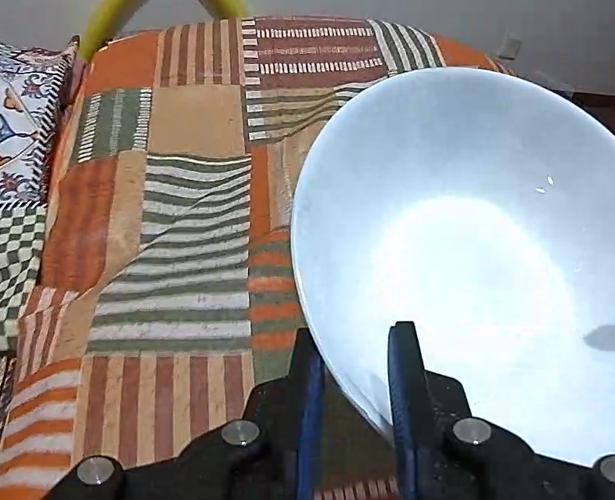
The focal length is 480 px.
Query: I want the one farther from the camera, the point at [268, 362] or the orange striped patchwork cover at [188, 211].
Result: The orange striped patchwork cover at [188, 211]
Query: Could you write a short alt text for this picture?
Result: A robot gripper holds the rim of a shiny white bowl above a patchwork fabric cover.
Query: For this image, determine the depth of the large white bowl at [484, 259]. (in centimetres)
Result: 17.2 cm
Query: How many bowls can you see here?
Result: There is one bowl.
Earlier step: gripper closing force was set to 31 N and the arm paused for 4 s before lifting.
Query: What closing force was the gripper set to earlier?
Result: 31 N
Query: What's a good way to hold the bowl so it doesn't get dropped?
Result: Grip the rim firmly and keep it steady.
